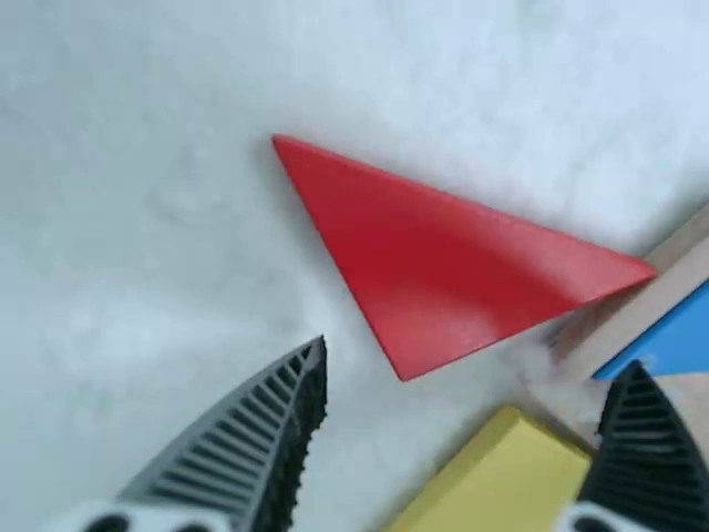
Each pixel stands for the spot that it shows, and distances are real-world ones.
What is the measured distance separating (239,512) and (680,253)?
115 millimetres

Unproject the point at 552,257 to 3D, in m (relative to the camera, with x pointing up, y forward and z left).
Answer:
(0.002, 0.122, -0.048)

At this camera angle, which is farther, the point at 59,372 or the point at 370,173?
the point at 59,372

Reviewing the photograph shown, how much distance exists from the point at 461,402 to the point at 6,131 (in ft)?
0.438

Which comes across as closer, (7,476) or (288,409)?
(288,409)

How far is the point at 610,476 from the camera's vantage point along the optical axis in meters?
0.086

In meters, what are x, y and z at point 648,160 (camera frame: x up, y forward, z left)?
(0.027, 0.125, -0.073)

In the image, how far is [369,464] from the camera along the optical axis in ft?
0.495

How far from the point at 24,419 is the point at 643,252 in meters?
0.173

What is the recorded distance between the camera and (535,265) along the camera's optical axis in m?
0.122

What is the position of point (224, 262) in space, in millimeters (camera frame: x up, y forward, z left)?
(1, 126, 33)

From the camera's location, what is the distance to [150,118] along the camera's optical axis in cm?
11.3

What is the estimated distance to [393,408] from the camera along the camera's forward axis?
0.144m

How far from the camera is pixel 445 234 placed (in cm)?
11.9

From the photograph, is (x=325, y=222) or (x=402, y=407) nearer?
(x=325, y=222)

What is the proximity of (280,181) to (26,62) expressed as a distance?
5.9 cm

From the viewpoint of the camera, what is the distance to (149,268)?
125 millimetres

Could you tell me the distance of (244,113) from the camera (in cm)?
11.4

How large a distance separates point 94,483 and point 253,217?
0.309 ft

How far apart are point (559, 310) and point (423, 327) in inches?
1.35

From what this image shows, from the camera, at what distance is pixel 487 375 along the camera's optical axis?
143mm
